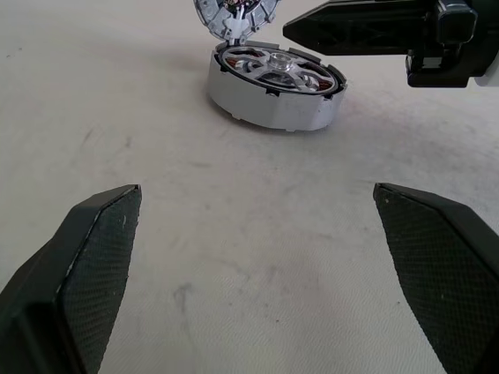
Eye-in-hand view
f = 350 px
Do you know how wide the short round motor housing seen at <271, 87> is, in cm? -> Maybe 8.8cm.
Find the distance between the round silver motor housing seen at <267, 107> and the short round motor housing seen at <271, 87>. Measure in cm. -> roughly 1.2cm
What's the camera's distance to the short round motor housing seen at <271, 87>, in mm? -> It's about 209mm away.
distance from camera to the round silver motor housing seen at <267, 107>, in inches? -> Close to 8.4in.
